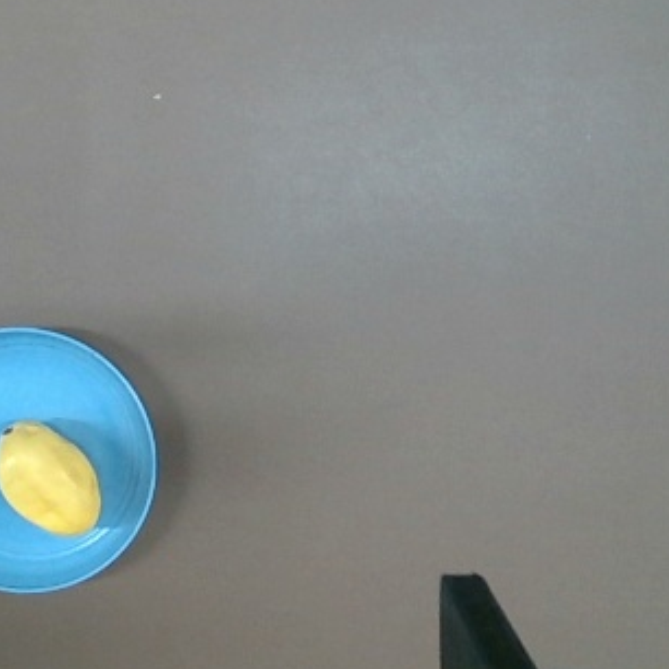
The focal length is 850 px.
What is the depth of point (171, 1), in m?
0.605
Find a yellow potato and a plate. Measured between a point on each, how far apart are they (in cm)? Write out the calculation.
Yellow potato: pixel (47, 477), depth ~ 58.4 cm
Plate: pixel (7, 377), depth ~ 62.9 cm
Offset in the image plane ~ 7.6 cm
Depth offset = 62.9 - 58.4 = 4.5 cm
Distance = sqrt(offset in the image plane**2 + depth offset**2) = sqrt(7.6**2 + 4.5**2) = 8.8 cm
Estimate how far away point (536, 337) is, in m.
0.616
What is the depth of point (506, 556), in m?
0.630
